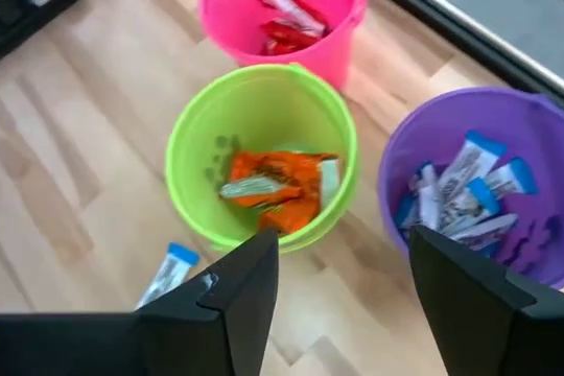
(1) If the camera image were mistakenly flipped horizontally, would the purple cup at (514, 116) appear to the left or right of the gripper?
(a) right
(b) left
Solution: b
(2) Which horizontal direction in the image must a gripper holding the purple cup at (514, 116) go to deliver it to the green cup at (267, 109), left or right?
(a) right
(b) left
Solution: b
